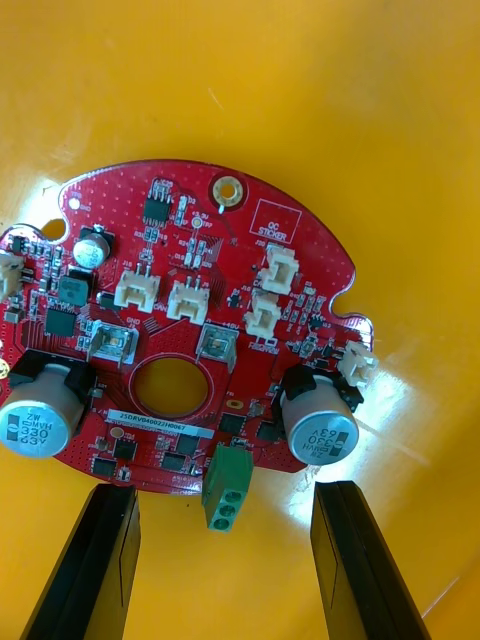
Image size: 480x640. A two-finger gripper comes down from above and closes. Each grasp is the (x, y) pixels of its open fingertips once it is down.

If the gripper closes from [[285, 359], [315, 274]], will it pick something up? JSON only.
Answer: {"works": false, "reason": "misses"}

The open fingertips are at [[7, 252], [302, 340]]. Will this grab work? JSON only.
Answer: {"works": false, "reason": "blocked"}

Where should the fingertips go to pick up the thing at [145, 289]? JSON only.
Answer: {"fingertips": [[153, 348], [180, 232]]}

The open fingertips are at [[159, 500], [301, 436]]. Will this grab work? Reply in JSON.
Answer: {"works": false, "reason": "blocked"}

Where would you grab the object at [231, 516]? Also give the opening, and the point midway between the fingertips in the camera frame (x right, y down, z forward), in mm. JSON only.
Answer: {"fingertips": [[167, 463], [275, 488]], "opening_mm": 31, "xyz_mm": [-2, 46, 107]}

